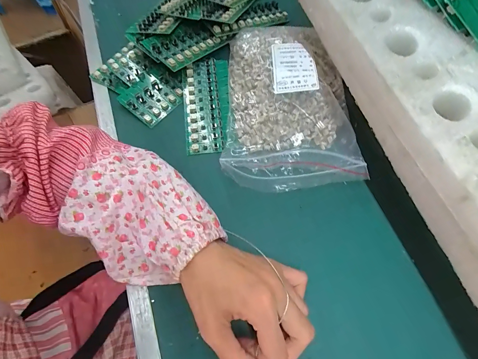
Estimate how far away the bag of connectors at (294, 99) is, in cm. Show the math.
Opposite edges: (294, 26), (294, 190)
Physical size ≈ 19.8 cm
Size in pixels = 190 − 26 = 164 px
Focal length ≈ 270 px
Depth = focal length × physical size / size in pixels = 270 × 19.8 / 164 = 32.6 cm
